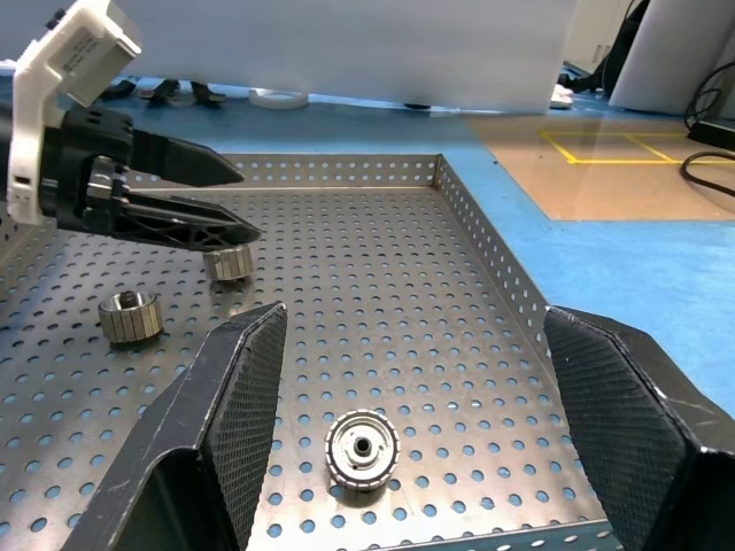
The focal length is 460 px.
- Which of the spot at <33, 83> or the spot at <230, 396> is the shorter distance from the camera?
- The spot at <230, 396>.
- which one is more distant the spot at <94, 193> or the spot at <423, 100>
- The spot at <423, 100>.
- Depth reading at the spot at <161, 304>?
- 32.2 cm.
